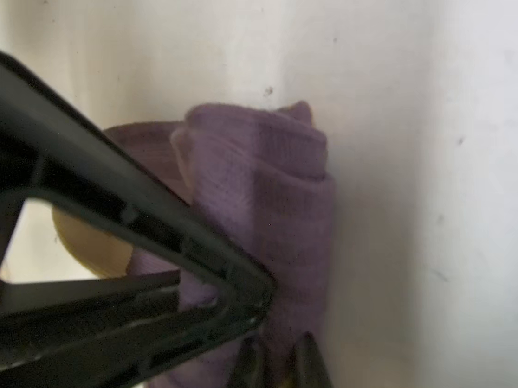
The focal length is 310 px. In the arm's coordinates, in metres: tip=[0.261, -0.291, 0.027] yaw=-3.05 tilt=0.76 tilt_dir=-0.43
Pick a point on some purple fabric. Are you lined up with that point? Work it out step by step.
Purple fabric: at (242, 160)
Going straight down, the gripper lands at: (277, 353)
Gap right in the picture: about 0.000 m
Gap up in the picture: about 0.056 m
Picture right, in the arm's axes = (cos(yaw), sin(yaw)) = (cos(-3.05), sin(-3.05)) = (-0.996, -0.091)
Picture up, in the arm's axes = (-sin(yaw), cos(yaw)) = (0.091, -0.996)
Move = gap right * picture right + gap up * picture up = 0.000 * (-0.996, -0.091) + 0.056 * (0.091, -0.996) = (0.005, -0.056) m
Target = tip + move = (0.261, -0.291) + (0.005, -0.056) = (0.266, -0.347) m
Distance to move = sqrt(0.005^2 + (-0.056)^2) = 0.056 m
Lined up (within 0.02 m)? 0.056 >= 0.02, so no
